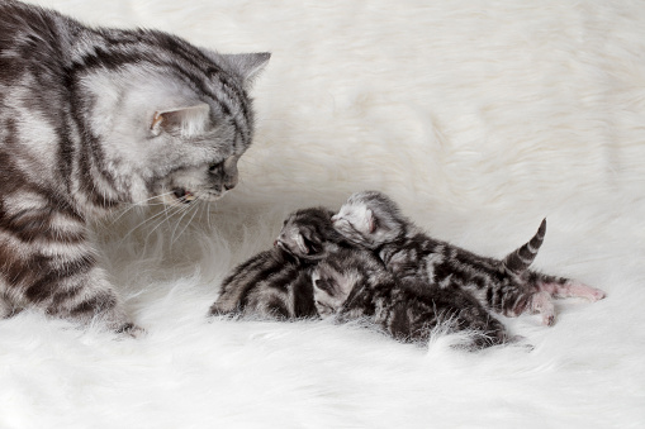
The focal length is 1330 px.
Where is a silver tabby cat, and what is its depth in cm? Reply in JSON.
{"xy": [455, 262], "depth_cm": 82.3}
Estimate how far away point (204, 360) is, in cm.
74.3
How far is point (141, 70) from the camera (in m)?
0.80
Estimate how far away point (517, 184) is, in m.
1.02
